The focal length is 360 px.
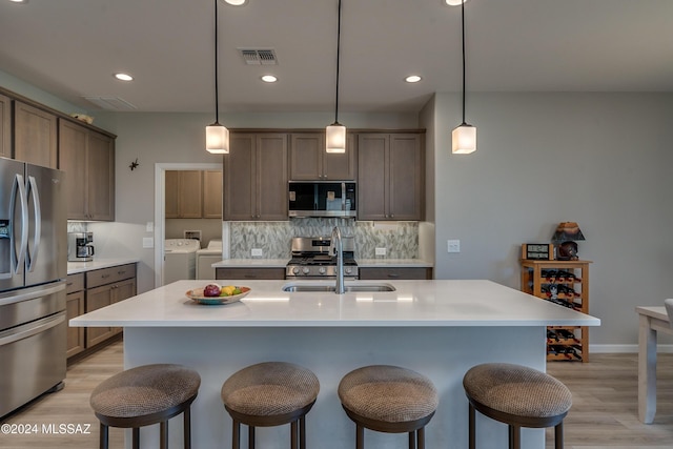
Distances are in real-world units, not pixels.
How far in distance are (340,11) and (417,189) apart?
2241mm

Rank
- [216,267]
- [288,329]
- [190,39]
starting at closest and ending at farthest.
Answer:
[288,329] < [190,39] < [216,267]

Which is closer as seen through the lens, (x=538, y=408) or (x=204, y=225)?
(x=538, y=408)

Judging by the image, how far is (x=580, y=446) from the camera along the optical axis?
6.94 feet

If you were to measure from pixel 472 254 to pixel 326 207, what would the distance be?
1.64m

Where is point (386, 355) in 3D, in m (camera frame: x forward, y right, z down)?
(1.85, 0.26, 0.68)

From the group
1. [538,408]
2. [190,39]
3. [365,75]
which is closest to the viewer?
[538,408]

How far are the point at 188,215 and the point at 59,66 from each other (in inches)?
121

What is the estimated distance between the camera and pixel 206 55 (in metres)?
2.87

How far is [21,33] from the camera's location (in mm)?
2514

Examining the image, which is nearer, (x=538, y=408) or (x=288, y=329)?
(x=538, y=408)

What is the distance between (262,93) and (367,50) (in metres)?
1.35

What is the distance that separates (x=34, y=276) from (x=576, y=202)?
4.82 m

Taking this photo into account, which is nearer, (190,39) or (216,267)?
(190,39)

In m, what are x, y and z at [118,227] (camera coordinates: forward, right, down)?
(4.38, -2.68, 0.04)

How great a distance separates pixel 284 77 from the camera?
330 centimetres

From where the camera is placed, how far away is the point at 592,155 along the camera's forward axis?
3666 mm

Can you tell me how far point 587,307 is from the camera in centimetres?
338

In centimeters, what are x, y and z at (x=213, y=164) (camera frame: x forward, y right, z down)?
(439, -151, -74)

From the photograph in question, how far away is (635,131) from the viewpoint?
3.66 meters

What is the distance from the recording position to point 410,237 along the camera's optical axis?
4398 millimetres

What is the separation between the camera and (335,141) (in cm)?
222

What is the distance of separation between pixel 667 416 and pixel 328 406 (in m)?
2.44
